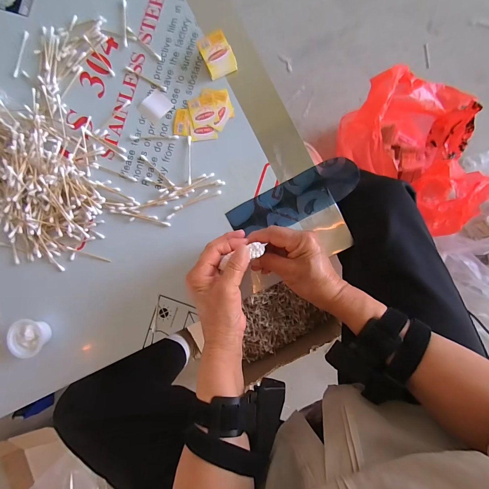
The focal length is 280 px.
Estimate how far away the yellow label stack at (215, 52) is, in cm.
40.0
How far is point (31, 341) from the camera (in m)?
0.393
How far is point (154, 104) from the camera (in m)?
0.413
